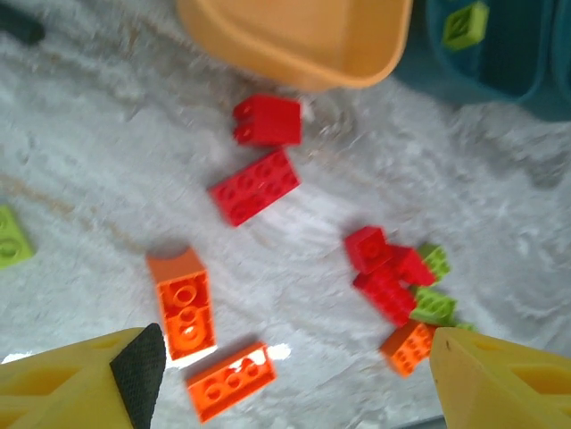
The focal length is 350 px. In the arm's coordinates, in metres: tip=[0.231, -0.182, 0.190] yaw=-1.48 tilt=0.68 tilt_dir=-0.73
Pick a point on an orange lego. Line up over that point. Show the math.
Orange lego: at (217, 389)
Going straight down, the gripper lands at: (178, 271)
Gap right in the picture ~ 0.034 m
Gap up in the picture ~ -0.094 m
Picture right, in the arm's axes = (cos(yaw), sin(yaw)) = (cos(-1.48), sin(-1.48)) = (0.091, -0.996)
Picture up, in the arm's axes = (-sin(yaw), cos(yaw)) = (0.996, 0.091)
Move = gap right * picture right + gap up * picture up = 0.034 * (0.091, -0.996) + (-0.094) * (0.996, 0.091) = (-0.091, -0.042) m
Goal = tip + move = (0.231, -0.182) + (-0.091, -0.042) = (0.140, -0.224) m
Length of the move = sqrt((-0.091)**2 + (-0.042)**2) = 0.100 m
Already lined up (within 0.02 m)? 0.100 >= 0.02, so no
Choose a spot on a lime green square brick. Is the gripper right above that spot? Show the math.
Lime green square brick: at (465, 27)
Going straight down, the gripper lands at: (178, 271)
Gap right in the picture ~ 0.274 m
Gap up in the picture ~ 0.220 m
Picture right, in the arm's axes = (cos(yaw), sin(yaw)) = (cos(-1.48), sin(-1.48)) = (0.091, -0.996)
Picture up, in the arm's axes = (-sin(yaw), cos(yaw)) = (0.996, 0.091)
Move = gap right * picture right + gap up * picture up = 0.274 * (0.091, -0.996) + 0.220 * (0.996, 0.091) = (0.244, -0.253) m
Goal = tip + move = (0.231, -0.182) + (0.244, -0.253) = (0.475, -0.435) m
Length of the move = sqrt(0.244**2 + (-0.253)**2) = 0.351 m
Lined up (within 0.02 m)? 0.351 >= 0.02, so no
